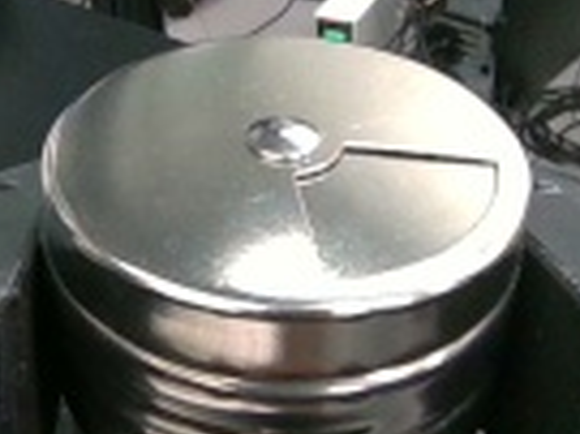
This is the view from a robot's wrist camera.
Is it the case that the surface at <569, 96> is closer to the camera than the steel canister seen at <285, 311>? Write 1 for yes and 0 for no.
0
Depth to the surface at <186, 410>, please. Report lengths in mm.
The depth is 63 millimeters.
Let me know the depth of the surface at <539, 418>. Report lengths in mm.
Maybe 82 millimeters.
